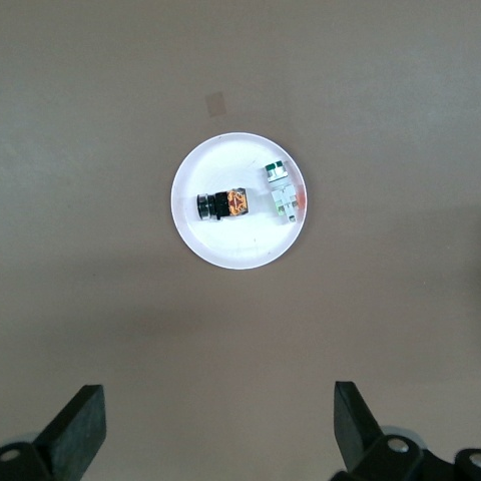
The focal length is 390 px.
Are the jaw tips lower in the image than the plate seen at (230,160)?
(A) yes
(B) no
(A) yes
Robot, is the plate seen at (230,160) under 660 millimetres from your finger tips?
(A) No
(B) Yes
(B) Yes
